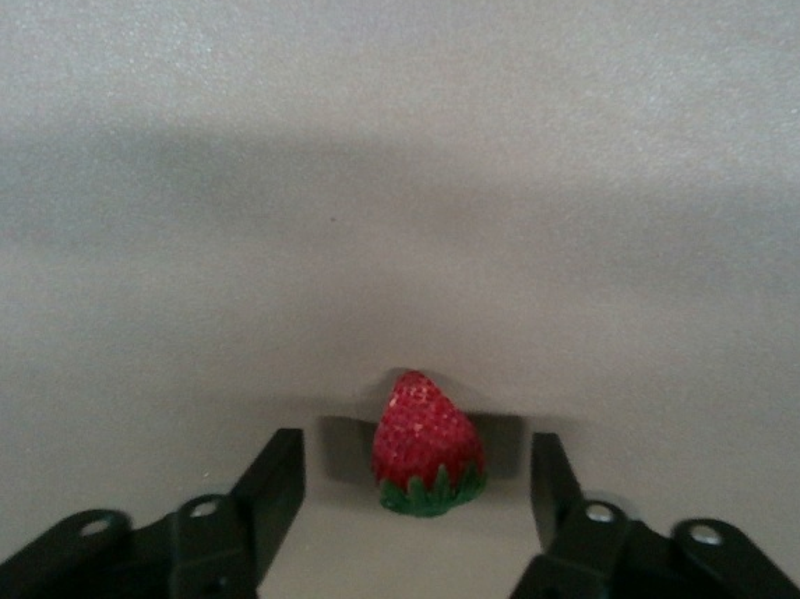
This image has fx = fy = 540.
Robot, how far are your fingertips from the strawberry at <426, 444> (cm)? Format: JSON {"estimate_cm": 3.4}
